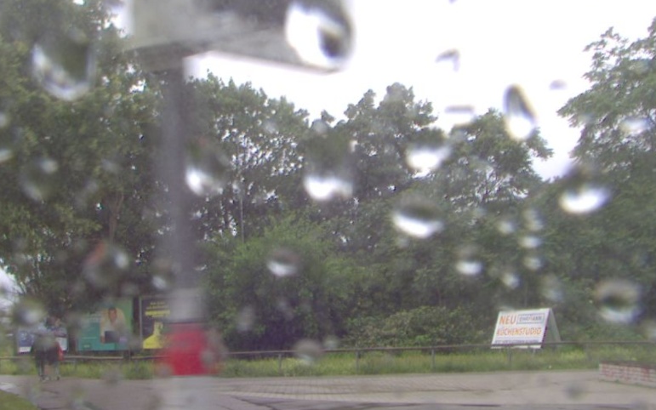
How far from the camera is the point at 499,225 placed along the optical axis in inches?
1530

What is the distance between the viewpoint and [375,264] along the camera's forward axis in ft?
137

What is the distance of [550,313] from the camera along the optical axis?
32.1 metres

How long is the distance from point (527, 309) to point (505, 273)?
6.12 ft

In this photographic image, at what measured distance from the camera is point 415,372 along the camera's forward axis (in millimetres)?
27010

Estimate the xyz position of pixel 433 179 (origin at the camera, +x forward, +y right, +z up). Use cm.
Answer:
(4585, 552, 119)

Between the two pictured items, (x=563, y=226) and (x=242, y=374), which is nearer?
(x=242, y=374)

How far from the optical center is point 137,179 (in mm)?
44089

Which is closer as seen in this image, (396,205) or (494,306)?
(494,306)

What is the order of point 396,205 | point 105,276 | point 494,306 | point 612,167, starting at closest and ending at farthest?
point 494,306 < point 105,276 < point 396,205 < point 612,167

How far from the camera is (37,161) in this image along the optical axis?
1100cm

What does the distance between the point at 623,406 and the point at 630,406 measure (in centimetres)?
10

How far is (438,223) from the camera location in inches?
1672

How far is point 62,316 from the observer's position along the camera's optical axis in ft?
142

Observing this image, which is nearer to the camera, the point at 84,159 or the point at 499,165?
the point at 84,159

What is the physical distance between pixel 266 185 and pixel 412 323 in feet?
84.5

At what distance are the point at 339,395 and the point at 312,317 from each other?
18.1 meters

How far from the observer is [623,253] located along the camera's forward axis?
40734mm

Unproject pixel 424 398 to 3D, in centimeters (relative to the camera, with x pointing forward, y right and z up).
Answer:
(1691, 196, -378)

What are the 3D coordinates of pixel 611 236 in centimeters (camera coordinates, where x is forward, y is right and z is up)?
(4124, 1330, -154)

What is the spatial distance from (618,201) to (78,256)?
90.1 ft

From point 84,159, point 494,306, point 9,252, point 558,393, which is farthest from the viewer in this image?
point 494,306

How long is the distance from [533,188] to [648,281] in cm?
674
